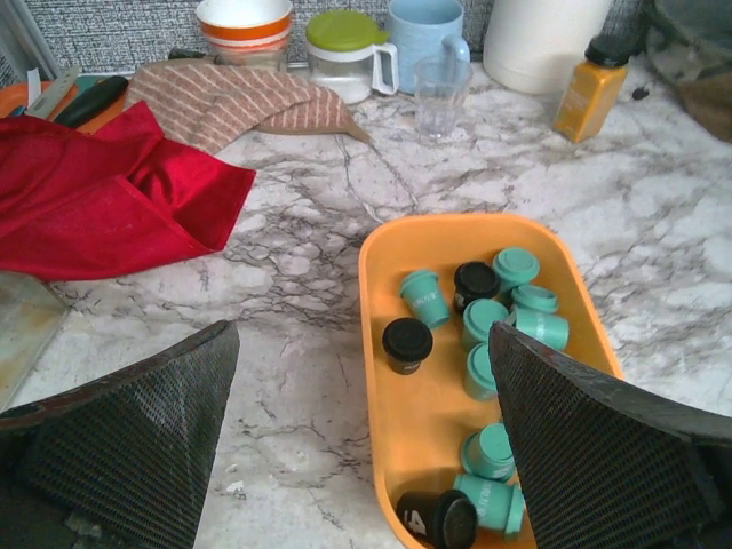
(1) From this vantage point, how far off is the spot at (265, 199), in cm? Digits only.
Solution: 45.7
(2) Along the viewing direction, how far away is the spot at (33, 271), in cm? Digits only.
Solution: 34.4
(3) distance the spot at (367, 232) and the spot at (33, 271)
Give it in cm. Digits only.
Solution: 27.7
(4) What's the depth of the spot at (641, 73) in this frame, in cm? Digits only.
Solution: 61.4
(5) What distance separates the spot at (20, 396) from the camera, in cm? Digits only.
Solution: 33.2
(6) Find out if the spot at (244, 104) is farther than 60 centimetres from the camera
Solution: no
